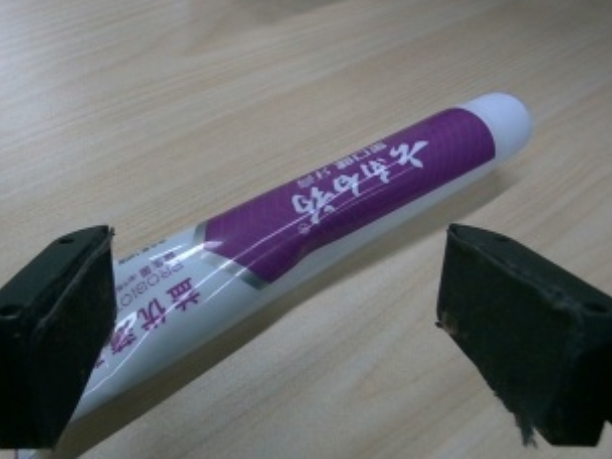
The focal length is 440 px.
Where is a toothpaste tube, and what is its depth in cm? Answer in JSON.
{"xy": [212, 272], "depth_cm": 12.7}
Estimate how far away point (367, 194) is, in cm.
14.2
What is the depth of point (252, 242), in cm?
13.1
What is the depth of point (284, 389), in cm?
12.7
